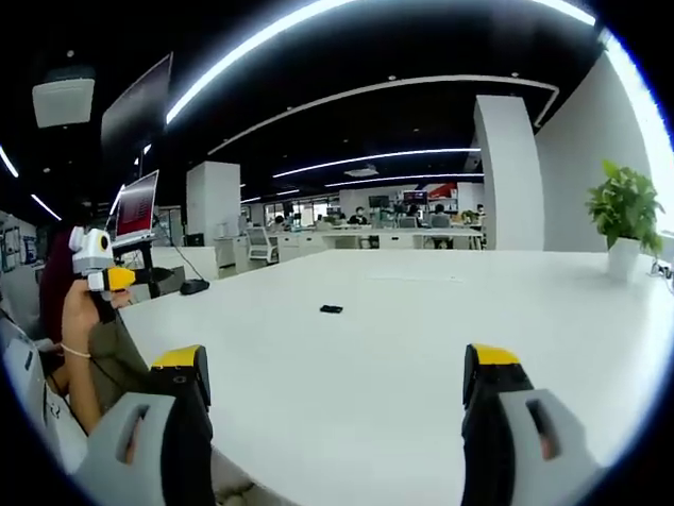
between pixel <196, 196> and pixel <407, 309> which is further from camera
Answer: pixel <196, 196>
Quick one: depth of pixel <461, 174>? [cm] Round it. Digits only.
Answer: 452
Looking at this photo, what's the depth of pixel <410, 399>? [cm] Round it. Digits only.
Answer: 18
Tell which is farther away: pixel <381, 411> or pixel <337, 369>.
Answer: pixel <337, 369>
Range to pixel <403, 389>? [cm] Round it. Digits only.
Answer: 19
